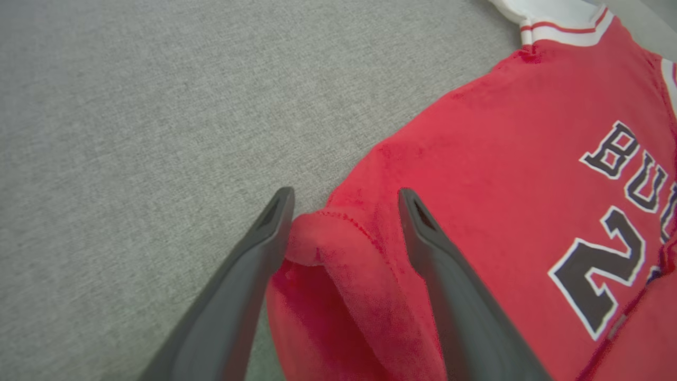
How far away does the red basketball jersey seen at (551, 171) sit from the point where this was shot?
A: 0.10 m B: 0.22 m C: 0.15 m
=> C
